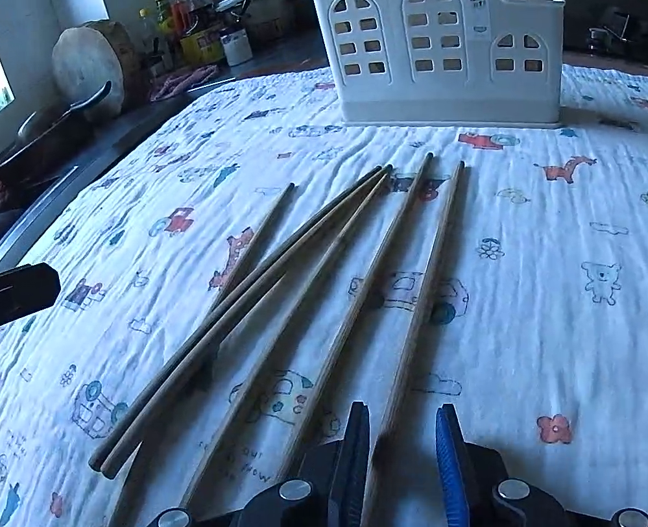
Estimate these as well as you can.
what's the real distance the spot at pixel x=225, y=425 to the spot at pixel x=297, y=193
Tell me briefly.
About 6 inches apart.

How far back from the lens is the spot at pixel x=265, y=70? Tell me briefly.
That's 26 inches.

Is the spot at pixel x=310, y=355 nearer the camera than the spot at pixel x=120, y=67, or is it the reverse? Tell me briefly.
Looks like the spot at pixel x=310, y=355.

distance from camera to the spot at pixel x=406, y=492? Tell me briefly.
It's about 4 inches away.

